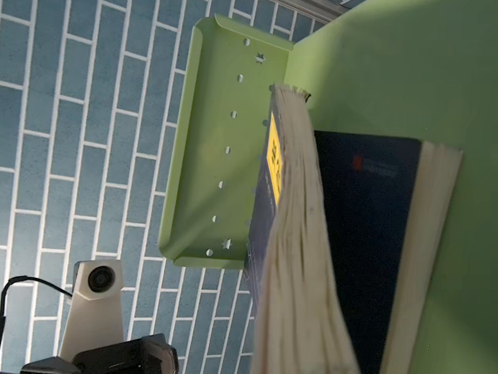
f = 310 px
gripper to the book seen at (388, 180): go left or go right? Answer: Right.
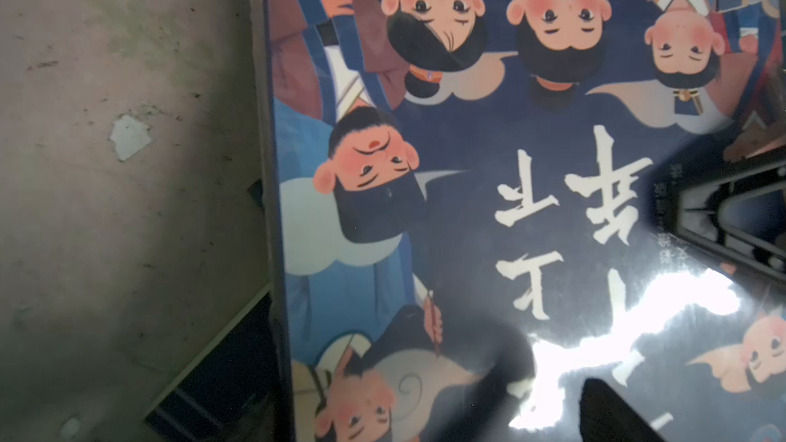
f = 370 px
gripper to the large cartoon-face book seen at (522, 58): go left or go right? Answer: Right.
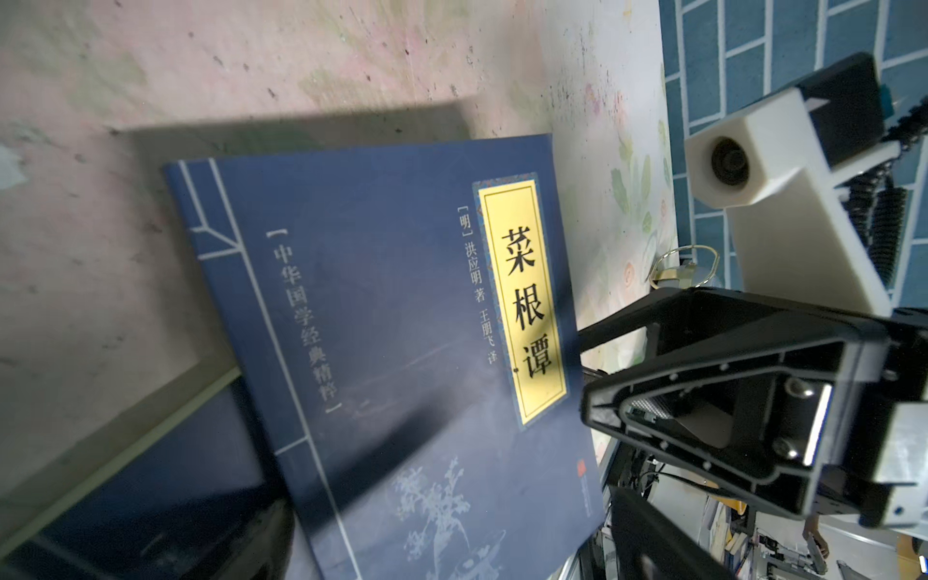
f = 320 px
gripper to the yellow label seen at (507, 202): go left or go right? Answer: Right.
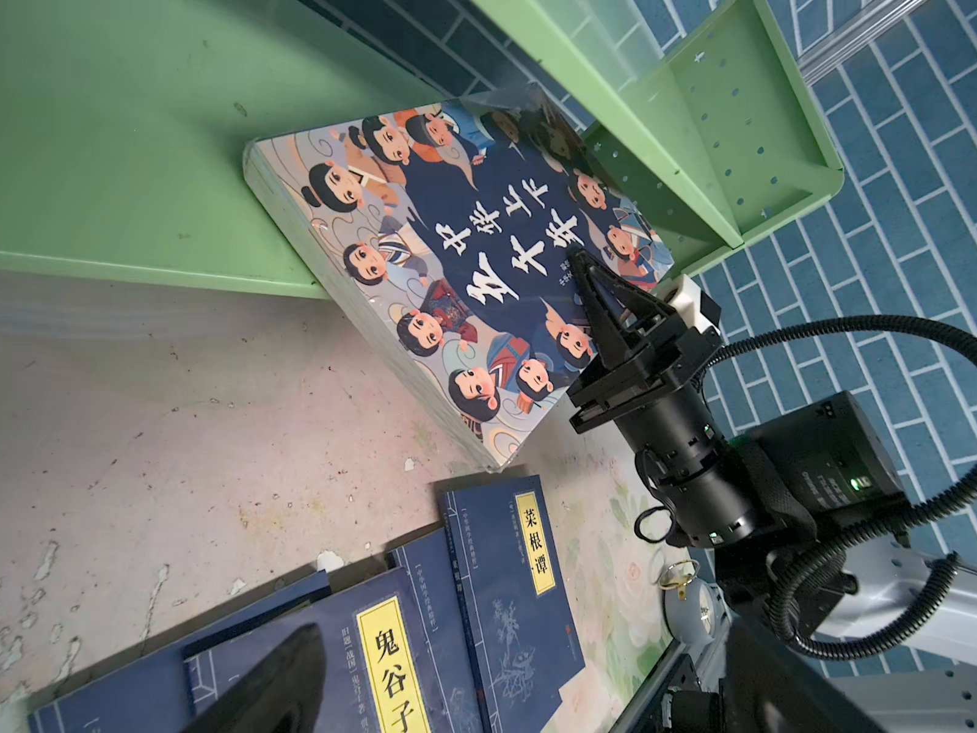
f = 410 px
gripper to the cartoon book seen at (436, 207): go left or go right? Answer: Left.
